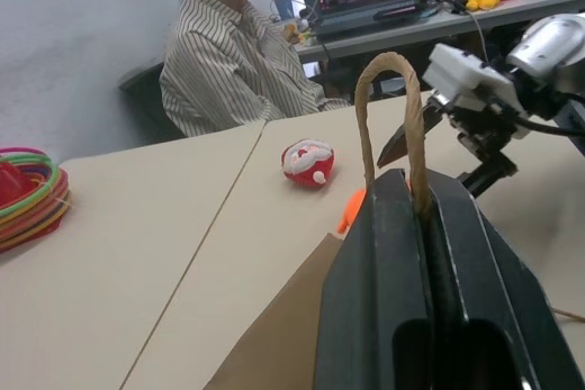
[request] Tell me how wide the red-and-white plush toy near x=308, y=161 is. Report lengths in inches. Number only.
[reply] 2.5
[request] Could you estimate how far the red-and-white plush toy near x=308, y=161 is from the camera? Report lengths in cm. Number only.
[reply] 53.3
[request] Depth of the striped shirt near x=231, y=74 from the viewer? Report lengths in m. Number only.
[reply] 0.878
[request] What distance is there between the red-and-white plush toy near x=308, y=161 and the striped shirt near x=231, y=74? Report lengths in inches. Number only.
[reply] 16.8
